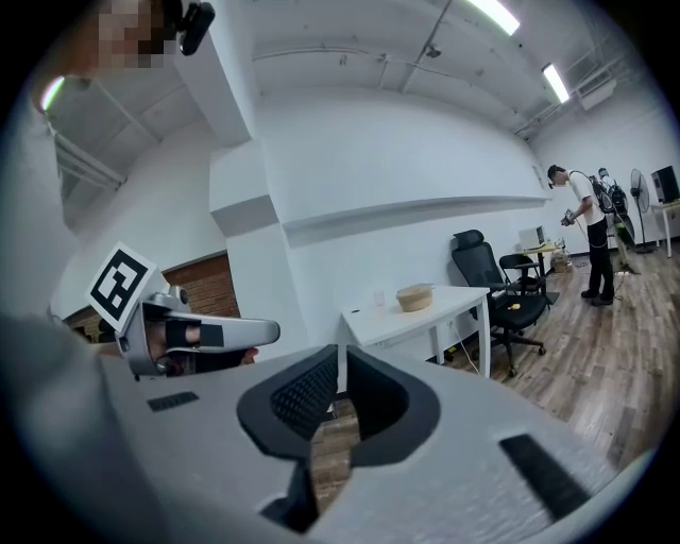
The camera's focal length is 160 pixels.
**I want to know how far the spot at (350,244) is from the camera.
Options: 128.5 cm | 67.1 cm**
128.5 cm

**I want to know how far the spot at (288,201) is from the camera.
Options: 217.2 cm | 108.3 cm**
108.3 cm

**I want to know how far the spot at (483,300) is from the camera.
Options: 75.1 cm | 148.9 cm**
75.1 cm

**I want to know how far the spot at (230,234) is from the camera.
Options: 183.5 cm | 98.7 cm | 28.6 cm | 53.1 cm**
98.7 cm

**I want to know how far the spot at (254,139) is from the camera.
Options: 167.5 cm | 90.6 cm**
90.6 cm

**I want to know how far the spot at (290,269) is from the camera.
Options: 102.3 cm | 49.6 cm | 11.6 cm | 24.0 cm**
102.3 cm

